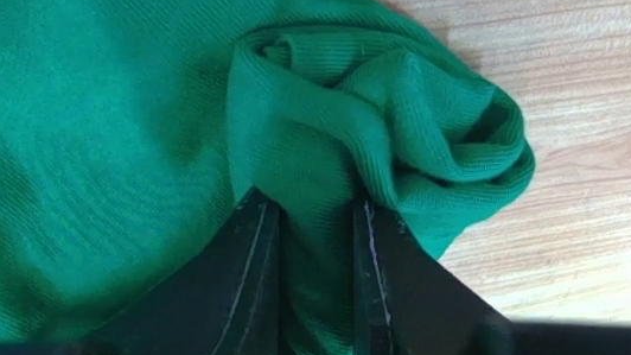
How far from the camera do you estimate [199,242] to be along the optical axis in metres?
0.151

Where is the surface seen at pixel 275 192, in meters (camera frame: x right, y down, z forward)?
(-0.007, 0.002, 0.134)

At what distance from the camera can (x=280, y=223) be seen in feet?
0.451

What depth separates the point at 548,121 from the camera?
6.43 inches

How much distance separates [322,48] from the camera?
0.438 feet

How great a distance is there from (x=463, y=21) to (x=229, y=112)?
0.048 meters

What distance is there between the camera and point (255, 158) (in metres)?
0.134

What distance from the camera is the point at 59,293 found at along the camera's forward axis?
15.5 cm

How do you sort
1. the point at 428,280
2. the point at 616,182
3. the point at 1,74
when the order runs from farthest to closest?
1. the point at 616,182
2. the point at 1,74
3. the point at 428,280

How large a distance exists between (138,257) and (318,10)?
60 mm

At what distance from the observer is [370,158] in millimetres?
132

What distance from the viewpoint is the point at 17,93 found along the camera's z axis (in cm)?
12.8

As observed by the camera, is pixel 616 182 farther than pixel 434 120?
Yes

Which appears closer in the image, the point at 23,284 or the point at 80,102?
the point at 80,102

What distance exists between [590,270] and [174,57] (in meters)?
0.122

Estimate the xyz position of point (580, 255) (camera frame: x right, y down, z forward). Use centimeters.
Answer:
(6.6, 1.9, 19.2)

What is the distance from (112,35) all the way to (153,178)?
29 millimetres

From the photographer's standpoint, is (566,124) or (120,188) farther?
(566,124)

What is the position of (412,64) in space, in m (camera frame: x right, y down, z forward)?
(0.017, -0.020, 0.136)

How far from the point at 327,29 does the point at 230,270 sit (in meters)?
0.054

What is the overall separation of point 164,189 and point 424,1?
0.195 feet

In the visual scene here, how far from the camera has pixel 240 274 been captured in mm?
97

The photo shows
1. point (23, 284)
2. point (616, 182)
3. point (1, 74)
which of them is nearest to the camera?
point (1, 74)
